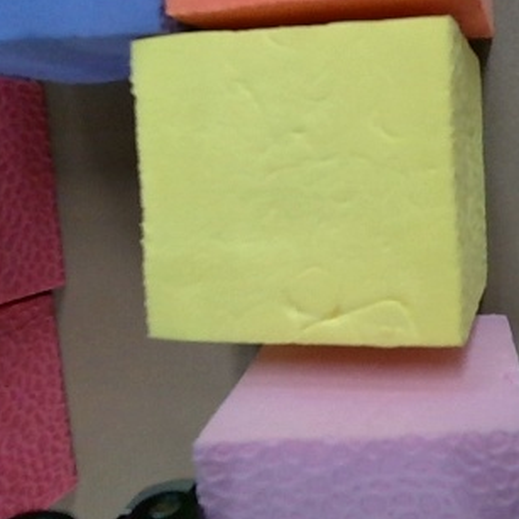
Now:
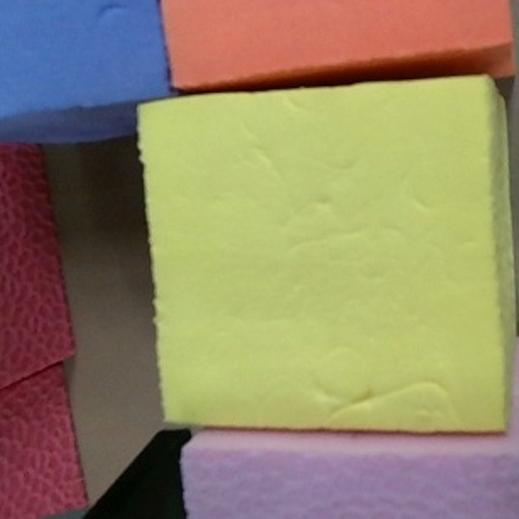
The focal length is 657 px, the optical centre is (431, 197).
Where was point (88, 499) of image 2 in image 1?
[70, 424]
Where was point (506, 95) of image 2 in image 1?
[483, 56]
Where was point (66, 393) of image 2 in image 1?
[54, 321]
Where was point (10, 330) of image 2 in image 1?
[5, 254]
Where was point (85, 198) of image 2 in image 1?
[82, 137]
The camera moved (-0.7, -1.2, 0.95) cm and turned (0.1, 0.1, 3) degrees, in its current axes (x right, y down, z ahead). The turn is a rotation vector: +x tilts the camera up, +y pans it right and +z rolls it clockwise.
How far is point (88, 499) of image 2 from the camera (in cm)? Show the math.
Same point in image 1: (70, 424)
Lens distortion: small
Without the rotation = (70, 424) rotated by (-0.1, -0.1, -3) degrees = (81, 444)
Shift in y = 444 - 499 = -55 px
Pixels from centre = 444 - 197 = 247 px
Depth = (focal length * move down - pixels from centre * move ahead) / shift = (657 * (-1.2) - 247 * 0.95) / (-55) = (-788.4 - 234.65) / (-55) = -1023.05 / (-55) = 18.6 cm
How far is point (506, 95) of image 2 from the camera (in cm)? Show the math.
Same point in image 1: (483, 56)
Lens distortion: small
Without the rotation = (483, 56) rotated by (-0.1, -0.1, -3) degrees = (474, 55)
Shift in y = 55 - 95 = -40 px
Pixels from centre = 55 - 197 = -142 px
Depth = (focal length * move down - pixels from centre * move ahead) / shift = (657 * (-1.2) - (-142) * 0.95) / (-40) = (-788.4 - (-134.9)) / (-40) = -653.5 / (-40) = 16.3 cm
